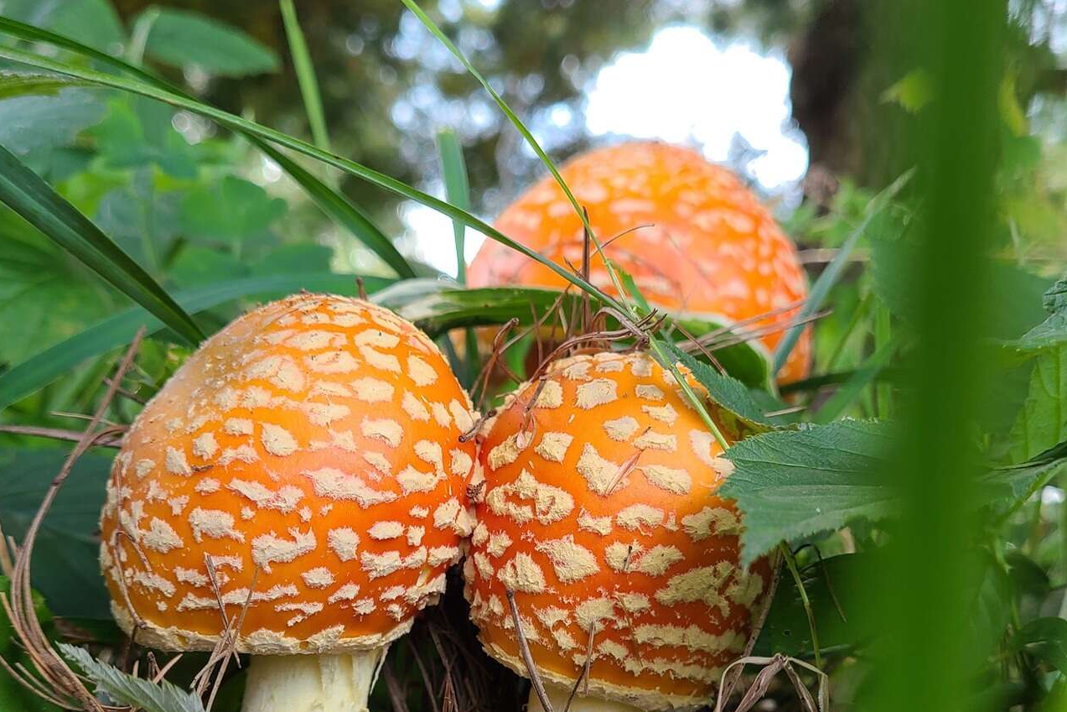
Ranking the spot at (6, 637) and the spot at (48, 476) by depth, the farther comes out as the spot at (48, 476).
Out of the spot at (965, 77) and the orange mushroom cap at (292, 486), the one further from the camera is the orange mushroom cap at (292, 486).
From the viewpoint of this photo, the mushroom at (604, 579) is 307 mm away.
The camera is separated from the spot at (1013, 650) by 310 mm.
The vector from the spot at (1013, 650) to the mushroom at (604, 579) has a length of 95 mm.
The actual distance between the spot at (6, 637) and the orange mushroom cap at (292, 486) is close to 82 mm.
